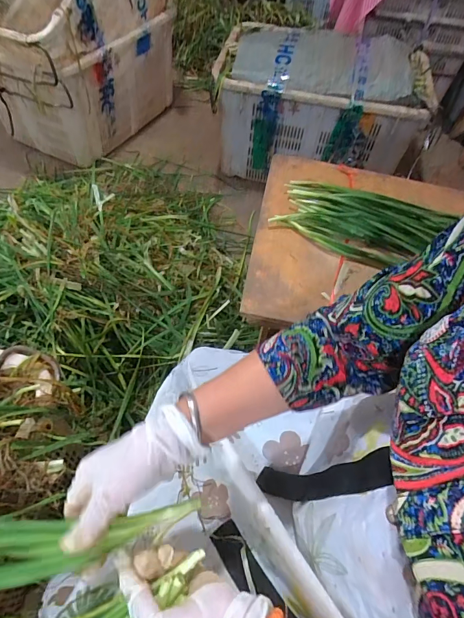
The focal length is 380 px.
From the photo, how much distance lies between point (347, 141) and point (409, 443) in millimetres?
1090

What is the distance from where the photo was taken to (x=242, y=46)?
3.674ft

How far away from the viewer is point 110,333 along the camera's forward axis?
0.863m

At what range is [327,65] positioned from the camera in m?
1.106

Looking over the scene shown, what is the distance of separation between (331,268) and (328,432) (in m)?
0.279

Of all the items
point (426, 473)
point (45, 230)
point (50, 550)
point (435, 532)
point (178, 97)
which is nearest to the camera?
point (435, 532)

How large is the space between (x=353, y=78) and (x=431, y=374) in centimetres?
115.0

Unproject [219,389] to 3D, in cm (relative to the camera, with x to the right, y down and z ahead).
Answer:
(-1.2, 7.4, 34.5)

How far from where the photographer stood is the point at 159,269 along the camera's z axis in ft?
3.015

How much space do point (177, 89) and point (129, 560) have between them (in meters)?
1.607

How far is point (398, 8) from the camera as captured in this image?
1.329 meters

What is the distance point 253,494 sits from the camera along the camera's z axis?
40.4cm

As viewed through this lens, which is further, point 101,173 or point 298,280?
point 101,173

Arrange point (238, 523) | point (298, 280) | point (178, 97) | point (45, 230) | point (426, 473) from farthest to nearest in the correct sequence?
1. point (178, 97)
2. point (45, 230)
3. point (298, 280)
4. point (238, 523)
5. point (426, 473)

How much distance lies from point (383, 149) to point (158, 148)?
78.7 centimetres

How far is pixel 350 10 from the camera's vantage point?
4.511 feet

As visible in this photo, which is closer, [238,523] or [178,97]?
[238,523]

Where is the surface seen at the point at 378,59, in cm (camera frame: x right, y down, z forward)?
(45.1, -77.0, 116.1)

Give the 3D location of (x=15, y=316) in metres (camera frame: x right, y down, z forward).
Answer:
(-0.498, 0.017, 0.867)

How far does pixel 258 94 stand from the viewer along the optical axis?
1.066 meters

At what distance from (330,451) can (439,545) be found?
0.673 ft

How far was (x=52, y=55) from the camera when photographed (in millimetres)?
969

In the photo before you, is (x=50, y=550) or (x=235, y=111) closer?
(x=50, y=550)
